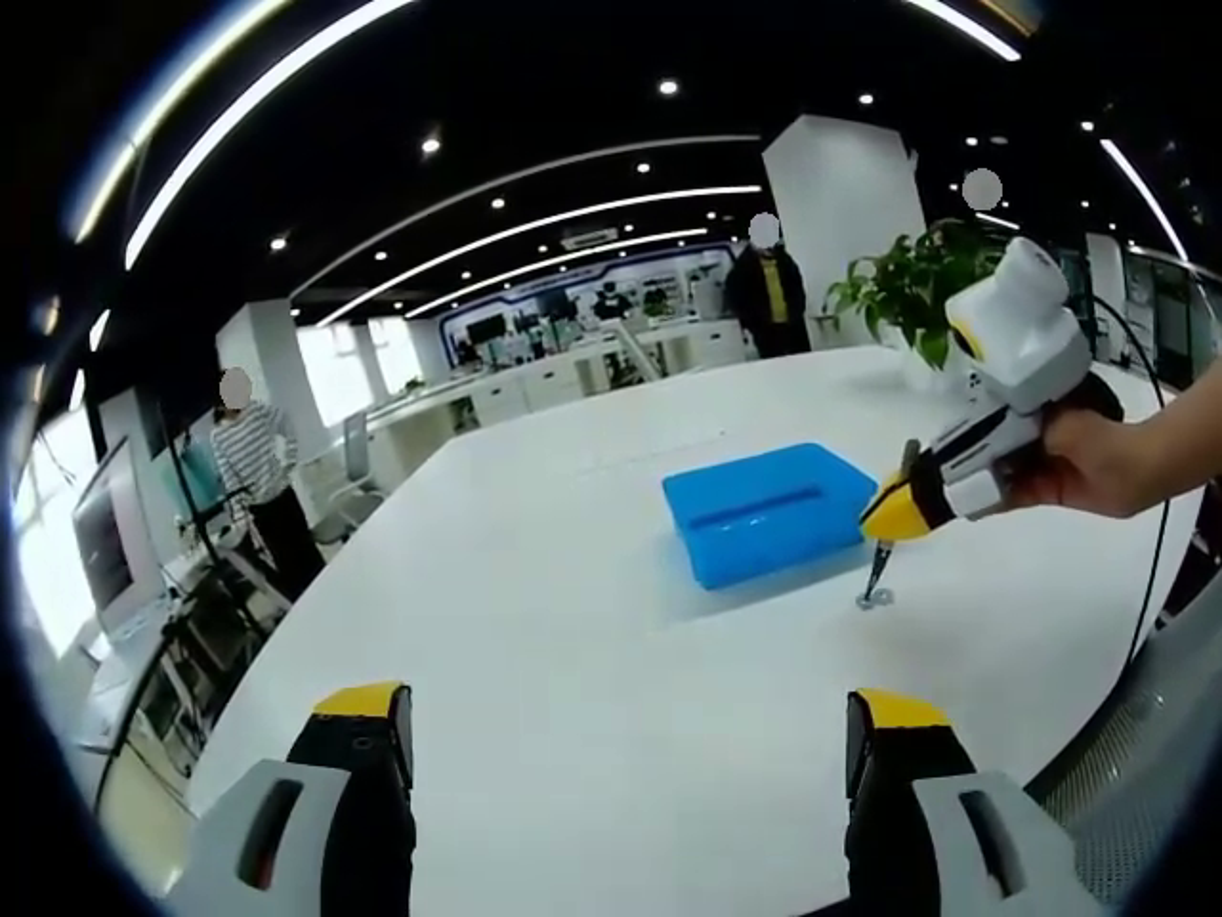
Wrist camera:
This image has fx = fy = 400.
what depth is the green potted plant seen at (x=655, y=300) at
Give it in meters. 4.668 meters
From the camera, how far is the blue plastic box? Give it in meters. 0.385 meters
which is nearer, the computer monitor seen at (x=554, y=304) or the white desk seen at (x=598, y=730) The white desk
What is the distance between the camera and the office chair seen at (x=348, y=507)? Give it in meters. 1.797 meters
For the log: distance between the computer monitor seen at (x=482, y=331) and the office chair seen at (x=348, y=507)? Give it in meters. 3.866 meters
